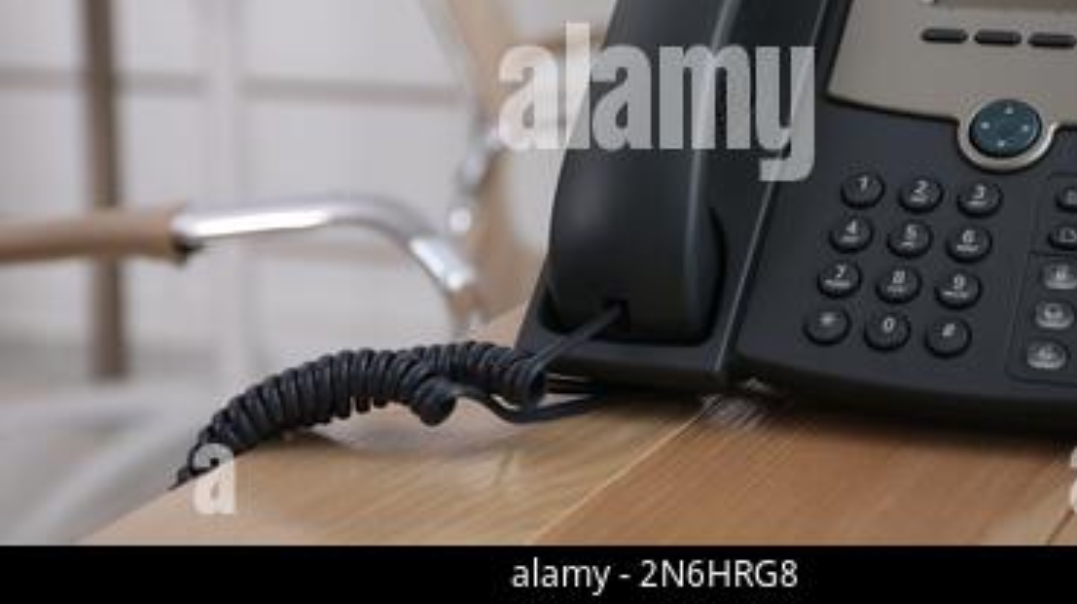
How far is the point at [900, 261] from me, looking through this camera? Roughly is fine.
~825 mm
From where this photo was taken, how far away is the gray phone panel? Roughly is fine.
~849 mm
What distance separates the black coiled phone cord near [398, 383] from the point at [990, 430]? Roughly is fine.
~177 mm
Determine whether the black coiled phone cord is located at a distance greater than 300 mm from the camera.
Yes
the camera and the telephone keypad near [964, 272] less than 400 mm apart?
No
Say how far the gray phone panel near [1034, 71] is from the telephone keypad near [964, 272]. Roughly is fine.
~71 mm
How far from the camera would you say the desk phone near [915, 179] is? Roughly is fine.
~840 mm
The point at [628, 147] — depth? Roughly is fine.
~849 mm
